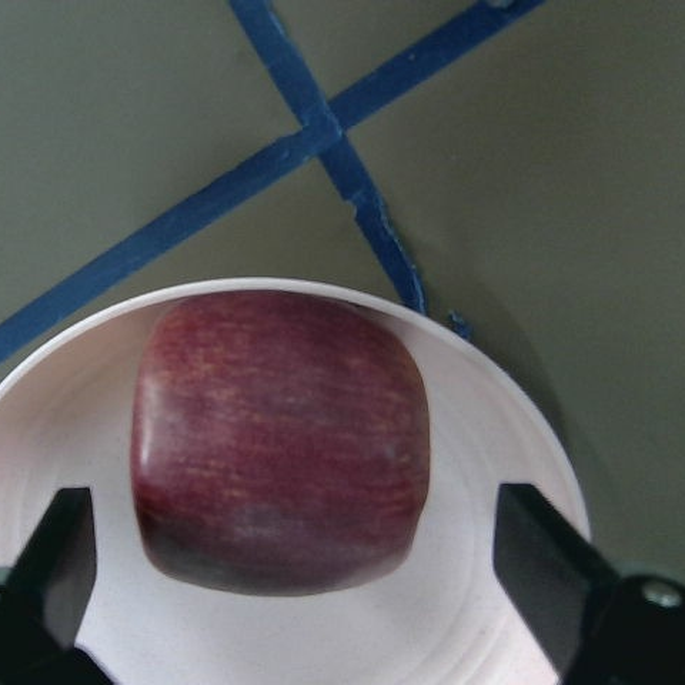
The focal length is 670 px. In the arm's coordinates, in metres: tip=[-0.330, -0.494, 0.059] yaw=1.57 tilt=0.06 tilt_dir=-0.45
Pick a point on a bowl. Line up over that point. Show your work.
Bowl: at (431, 624)
Spot straight below the gripper: (293, 502)
Gap right in the picture ≈ 0.048 m
Gap up in the picture ≈ -0.075 m
Picture right, in the arm's axes = (cos(yaw), sin(yaw)) = (cos(1.57), sin(1.57)) = (0.001, 1.000)
Picture up, in the arm's axes = (-sin(yaw), cos(yaw)) = (-1.000, 0.001)
Move = gap right * picture right + gap up * picture up = 0.048 * (0.001, 1.000) + (-0.075) * (-1.000, 0.001) = (0.075, 0.048) m
Target = tip + move = (-0.330, -0.494) + (0.075, 0.048) = (-0.255, -0.446) m
Distance to move = sqrt(0.075^2 + 0.048^2) = 0.089 m
Lined up before moving (within 0.02 m)? 0.089 >= 0.02, so no
